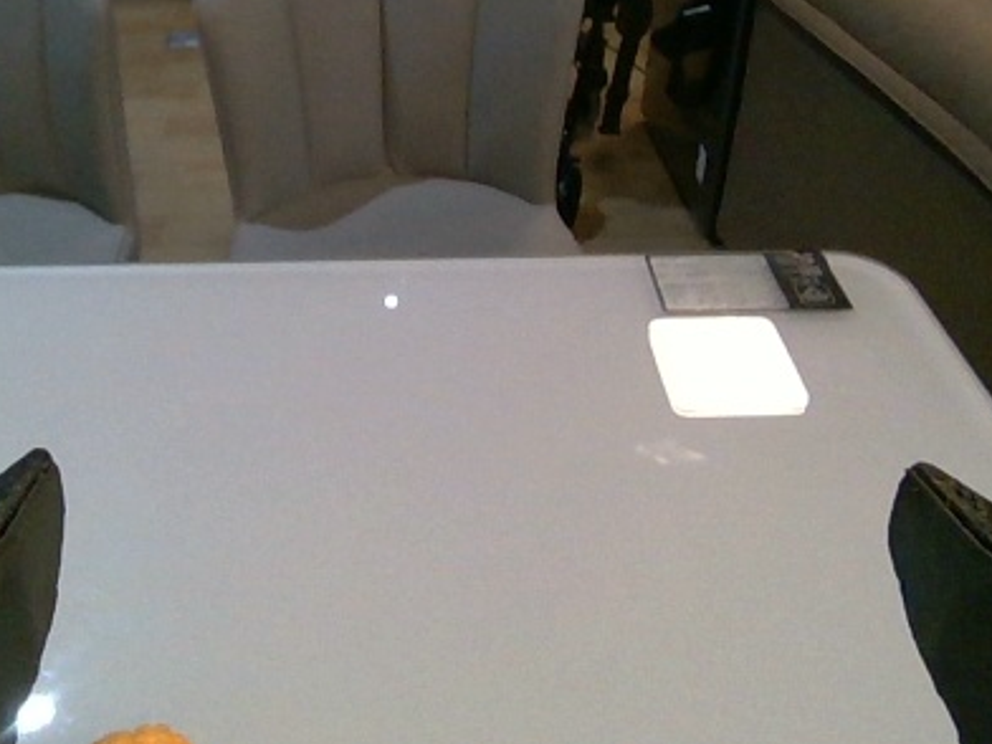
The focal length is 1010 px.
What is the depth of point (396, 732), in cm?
45.8
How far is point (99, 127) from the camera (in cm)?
118.5
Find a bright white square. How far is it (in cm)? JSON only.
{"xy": [722, 363], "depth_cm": 69.1}
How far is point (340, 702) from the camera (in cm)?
47.0
